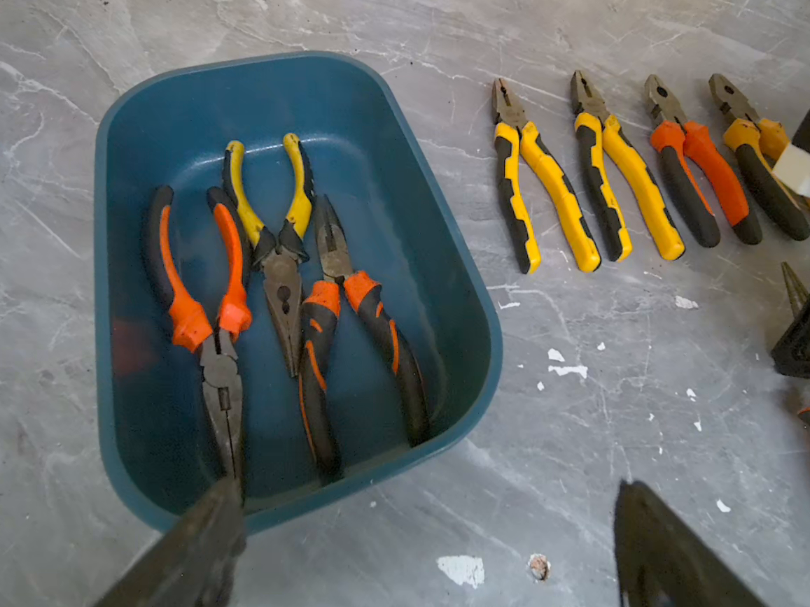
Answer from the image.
Left or right: which direction should I push the orange-handled pliers at pixel (205, 340) to widen its gap from the photo's centre line?
left
Reading the camera's view from left to right, is the gripper reached before the orange-handled pliers at pixel (205, 340)?
no
